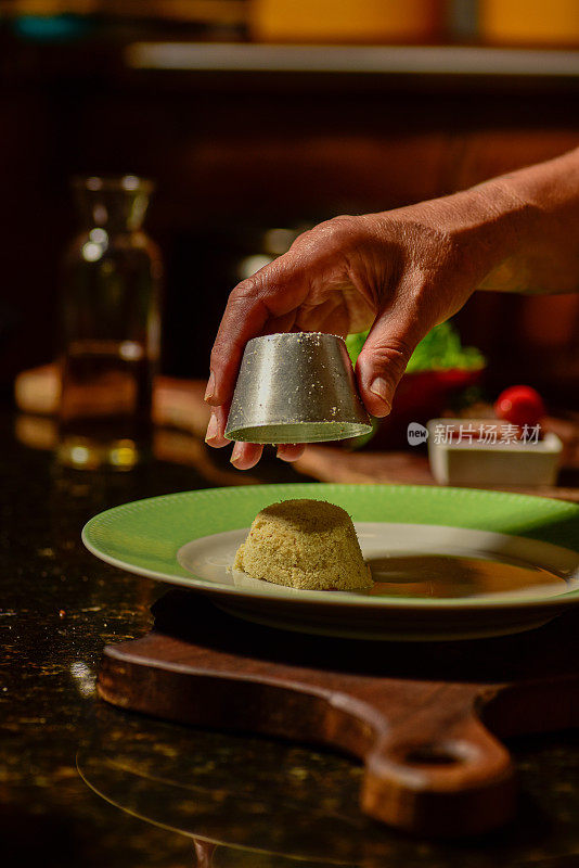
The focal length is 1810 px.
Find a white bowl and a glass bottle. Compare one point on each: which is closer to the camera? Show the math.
White bowl: pixel (490, 456), depth ~ 136.8 cm
Glass bottle: pixel (110, 329), depth ~ 158.5 cm
Depths: 136.8 < 158.5
Closer to the camera: white bowl
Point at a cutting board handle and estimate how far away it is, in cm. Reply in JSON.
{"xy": [439, 778], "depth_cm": 75.0}
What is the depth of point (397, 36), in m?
1.972
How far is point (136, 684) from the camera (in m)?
0.860
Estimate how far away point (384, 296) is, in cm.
103.2
